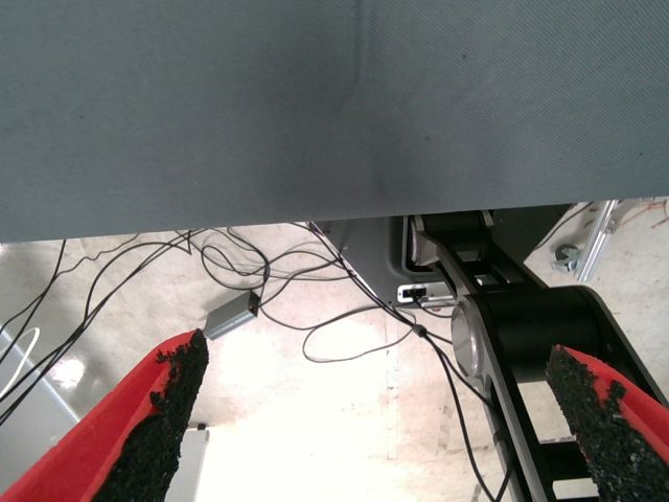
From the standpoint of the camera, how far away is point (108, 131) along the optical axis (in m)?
0.182

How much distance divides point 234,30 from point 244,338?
4.786 ft

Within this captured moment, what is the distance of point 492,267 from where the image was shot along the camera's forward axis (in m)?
0.756

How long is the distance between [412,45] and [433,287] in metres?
0.855

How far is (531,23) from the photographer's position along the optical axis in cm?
16.7

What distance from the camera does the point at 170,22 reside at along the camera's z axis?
0.158m

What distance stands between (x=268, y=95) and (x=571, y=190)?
0.164 m

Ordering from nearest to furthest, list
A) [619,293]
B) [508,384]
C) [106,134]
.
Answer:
[106,134] → [508,384] → [619,293]

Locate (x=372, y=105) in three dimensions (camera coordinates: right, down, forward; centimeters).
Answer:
(1.4, -6.8, 18.3)

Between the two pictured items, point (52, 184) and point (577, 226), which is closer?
point (52, 184)

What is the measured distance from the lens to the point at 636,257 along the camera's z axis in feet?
4.339

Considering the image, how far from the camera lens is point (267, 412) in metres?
1.825

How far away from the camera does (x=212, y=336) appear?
140.4cm

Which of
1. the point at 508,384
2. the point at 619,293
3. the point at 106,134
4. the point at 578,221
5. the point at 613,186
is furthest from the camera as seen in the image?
the point at 619,293

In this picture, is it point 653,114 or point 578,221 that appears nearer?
point 653,114

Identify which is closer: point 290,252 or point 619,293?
point 290,252

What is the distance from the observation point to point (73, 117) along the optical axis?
0.584ft

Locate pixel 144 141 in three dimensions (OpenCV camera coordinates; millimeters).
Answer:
(-91, -52, 186)

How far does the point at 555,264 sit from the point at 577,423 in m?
1.413

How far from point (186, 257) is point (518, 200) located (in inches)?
48.51

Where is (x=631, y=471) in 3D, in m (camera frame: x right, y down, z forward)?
(0.050, 0.037, 0.070)

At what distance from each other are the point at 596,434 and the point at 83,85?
213mm

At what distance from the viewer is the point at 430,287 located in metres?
0.985
